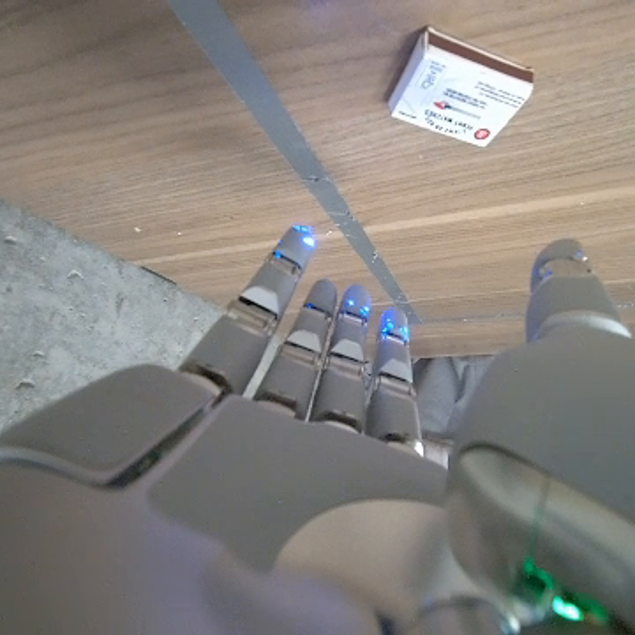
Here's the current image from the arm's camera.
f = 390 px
* **the box overall length (cm):** 5.7
* **the box distance from lens (cm):** 17.5
